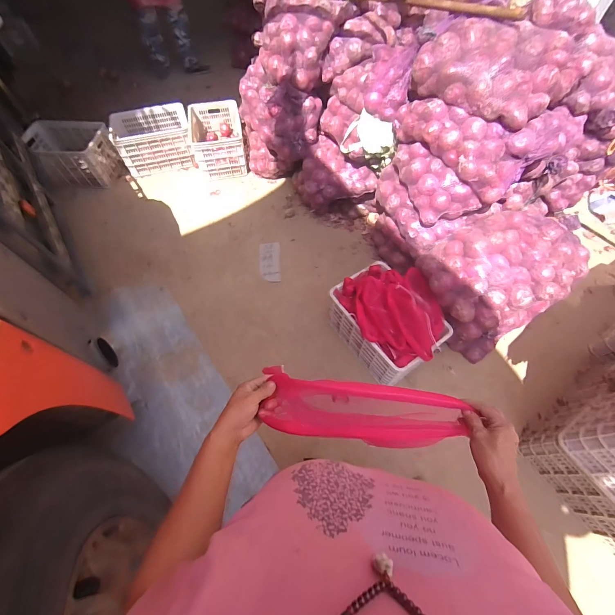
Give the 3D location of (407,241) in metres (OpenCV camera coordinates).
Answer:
(0.518, -0.342, 1.537)

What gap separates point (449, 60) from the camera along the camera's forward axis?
114.2 cm

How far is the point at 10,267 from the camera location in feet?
2.921

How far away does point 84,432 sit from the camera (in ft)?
3.519

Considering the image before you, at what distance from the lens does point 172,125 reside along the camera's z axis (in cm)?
219.8

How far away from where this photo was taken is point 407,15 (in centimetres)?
181.5

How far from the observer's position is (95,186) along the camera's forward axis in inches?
81.08

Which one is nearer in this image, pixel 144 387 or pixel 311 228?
pixel 144 387

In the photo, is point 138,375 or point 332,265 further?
point 332,265

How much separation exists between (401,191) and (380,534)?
152.7 cm

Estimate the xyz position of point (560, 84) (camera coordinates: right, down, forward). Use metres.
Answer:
(0.921, -0.812, 1.077)

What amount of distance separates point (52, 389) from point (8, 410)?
15.1cm

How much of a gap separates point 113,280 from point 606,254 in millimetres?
2962

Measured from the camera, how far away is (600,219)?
1.859 metres

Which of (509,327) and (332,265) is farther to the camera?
(332,265)

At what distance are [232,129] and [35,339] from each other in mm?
2098

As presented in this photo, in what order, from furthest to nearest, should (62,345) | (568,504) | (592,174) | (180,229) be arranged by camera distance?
1. (180,229)
2. (592,174)
3. (568,504)
4. (62,345)

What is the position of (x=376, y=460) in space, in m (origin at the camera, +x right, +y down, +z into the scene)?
(0.308, 0.685, 1.321)

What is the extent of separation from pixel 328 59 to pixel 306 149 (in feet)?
1.455

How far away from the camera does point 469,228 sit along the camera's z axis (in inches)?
51.85

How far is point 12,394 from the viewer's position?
2.069 ft

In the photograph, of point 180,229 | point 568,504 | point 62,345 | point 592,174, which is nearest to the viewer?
point 62,345

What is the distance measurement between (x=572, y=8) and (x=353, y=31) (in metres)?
0.949
